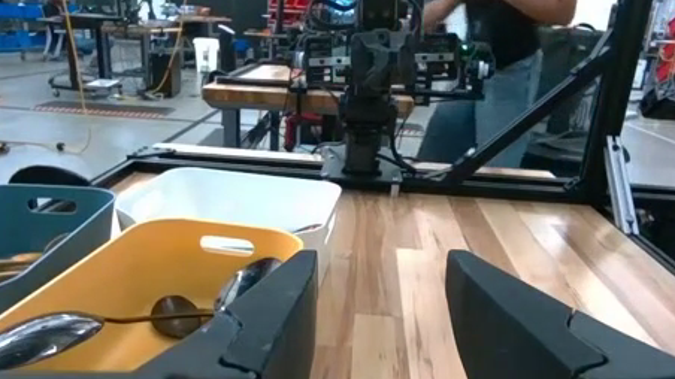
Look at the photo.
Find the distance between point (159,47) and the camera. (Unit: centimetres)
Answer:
It's 529.1cm away.
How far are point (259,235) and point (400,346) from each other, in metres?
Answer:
About 0.151m.
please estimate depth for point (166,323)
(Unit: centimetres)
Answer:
39.2cm, roughly.
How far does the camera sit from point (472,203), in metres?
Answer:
Roughly 0.737m from the viewpoint.
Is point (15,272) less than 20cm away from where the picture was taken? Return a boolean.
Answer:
False
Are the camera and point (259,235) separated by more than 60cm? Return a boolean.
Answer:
False
